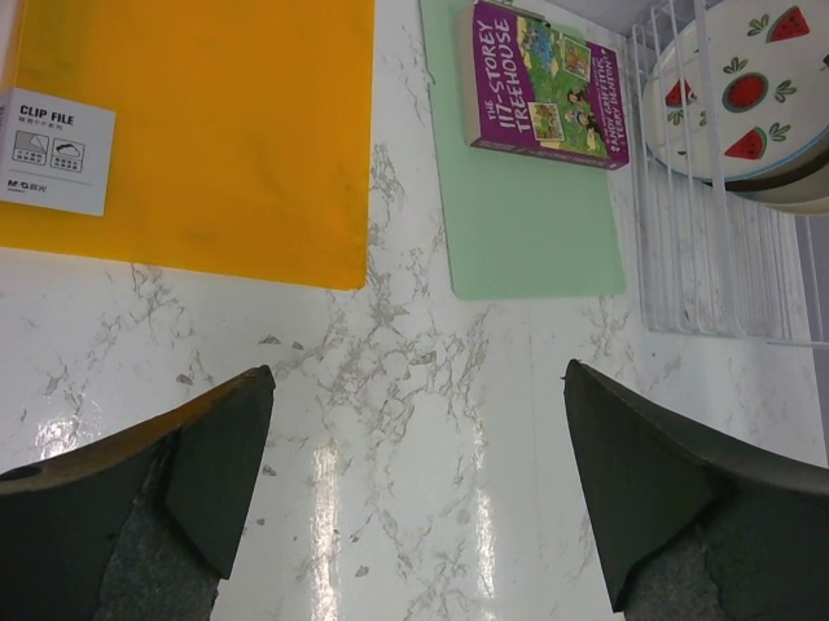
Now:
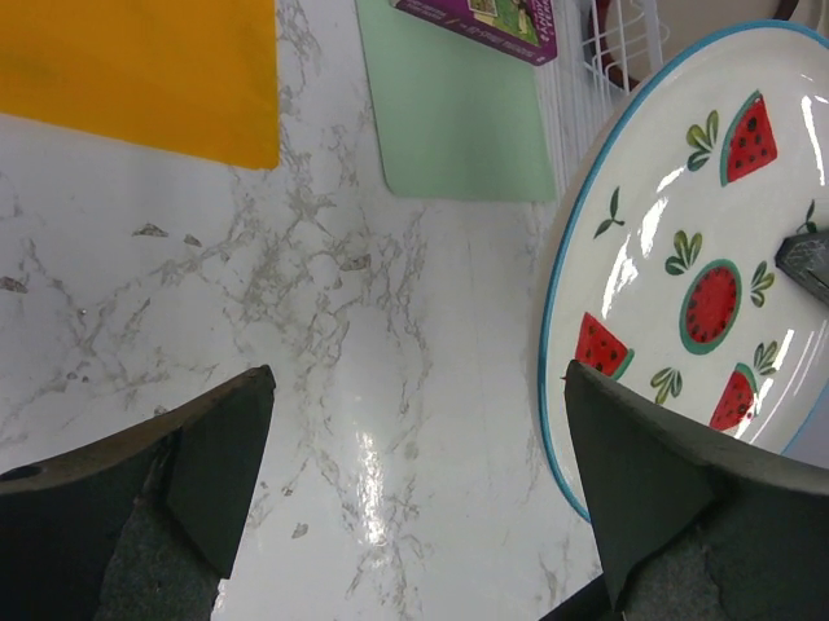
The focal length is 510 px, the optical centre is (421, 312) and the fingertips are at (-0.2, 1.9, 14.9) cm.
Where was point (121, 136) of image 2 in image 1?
[255, 275]
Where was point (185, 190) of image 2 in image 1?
[295, 310]
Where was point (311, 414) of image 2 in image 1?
[377, 479]
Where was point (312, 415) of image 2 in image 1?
[378, 480]
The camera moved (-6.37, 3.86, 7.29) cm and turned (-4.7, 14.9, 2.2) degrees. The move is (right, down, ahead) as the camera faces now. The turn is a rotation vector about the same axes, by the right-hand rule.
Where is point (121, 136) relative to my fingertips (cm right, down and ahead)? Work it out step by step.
Match in image 1: (255, 275)
Lens distortion: small
With the camera's turn undone = (255, 275) rotated by (4.7, -14.9, -2.2) degrees = (86, 235)
Disparity in y = 235 − 136 = 99 px
Pixels from centre = 235 − 312 = -77 px
Depth = (focal length × move down − pixels from centre × move ahead) / disparity = (510 × 3.86 − (-77) × 7.29) / 99 = (1968.6 − (-561.33)) / 99 = 2529.93 / 99 = 25.6 cm
Right of the camera ≈ -15.3 cm
Down from the camera ≈ -9.0 cm
Offset = (right, down, depth) − fingertips = (-15.3, -9.0, 25.6) − (-0.2, 1.9, 14.9) = (-15.1, -10.9, 10.7) cm
Between the fingers? no
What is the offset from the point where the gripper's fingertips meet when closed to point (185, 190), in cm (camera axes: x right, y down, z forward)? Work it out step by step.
Match in image 1: (295, 310)
Lens distortion: small
With the camera's turn undone = (295, 310) rotated by (4.7, -14.9, -2.2) degrees = (139, 273)
Disparity in y = 273 − 190 = 83 px
Pixels from centre = 273 − 312 = -39 px
Depth = (focal length × move down − pixels from centre × move ahead) / disparity = (510 × 3.86 − (-39) × 7.29) / 83 = (1968.6 − (-284.31)) / 83 = 2252.91 / 83 = 27.1 cm
Right of the camera ≈ -12.7 cm
Down from the camera ≈ -6.5 cm
Offset = (right, down, depth) − fingertips = (-12.7, -6.5, 27.1) − (-0.2, 1.9, 14.9) = (-12.5, -8.4, 12.2) cm
Between the fingers? no
